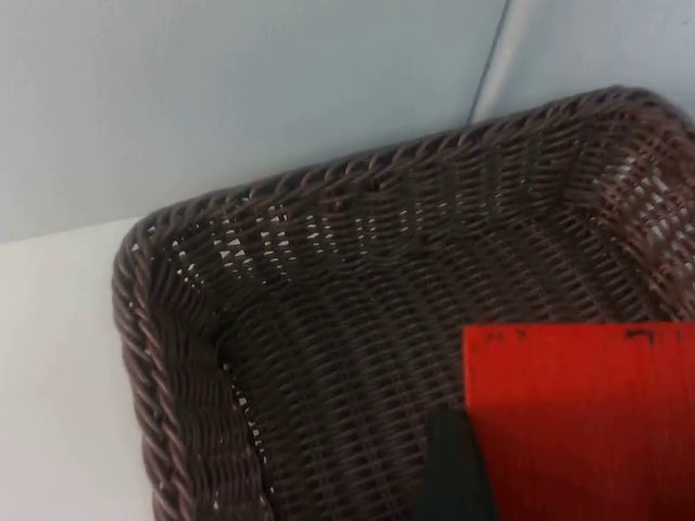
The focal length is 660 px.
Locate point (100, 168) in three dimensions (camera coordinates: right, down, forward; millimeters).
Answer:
(-124, -51, 332)

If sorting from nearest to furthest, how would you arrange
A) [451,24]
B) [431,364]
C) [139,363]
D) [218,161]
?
[139,363] < [451,24] < [431,364] < [218,161]

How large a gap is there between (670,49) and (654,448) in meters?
0.338

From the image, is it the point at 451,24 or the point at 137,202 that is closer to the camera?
the point at 451,24

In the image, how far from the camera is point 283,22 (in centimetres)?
28.1

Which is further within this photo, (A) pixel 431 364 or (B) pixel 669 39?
(B) pixel 669 39

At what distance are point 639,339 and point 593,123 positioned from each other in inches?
10.21

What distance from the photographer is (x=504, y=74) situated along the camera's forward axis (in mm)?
353

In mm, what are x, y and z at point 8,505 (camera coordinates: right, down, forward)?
(-158, 107, 308)

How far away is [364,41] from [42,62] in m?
0.135

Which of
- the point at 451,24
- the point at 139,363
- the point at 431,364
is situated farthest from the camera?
the point at 431,364

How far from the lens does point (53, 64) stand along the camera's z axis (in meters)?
0.268

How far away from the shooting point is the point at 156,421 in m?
0.258

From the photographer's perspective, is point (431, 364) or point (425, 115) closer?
point (431, 364)

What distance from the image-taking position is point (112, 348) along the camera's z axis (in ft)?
1.123

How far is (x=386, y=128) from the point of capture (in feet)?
1.205

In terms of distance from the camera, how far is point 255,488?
293 mm

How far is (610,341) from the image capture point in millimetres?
106

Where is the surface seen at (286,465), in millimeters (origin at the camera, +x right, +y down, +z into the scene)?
(-30, 88, 306)

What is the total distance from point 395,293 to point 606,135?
0.135 meters

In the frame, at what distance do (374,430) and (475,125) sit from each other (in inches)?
6.09

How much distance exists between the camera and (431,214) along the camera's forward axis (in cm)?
34.3

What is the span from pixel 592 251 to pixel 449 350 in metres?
0.099
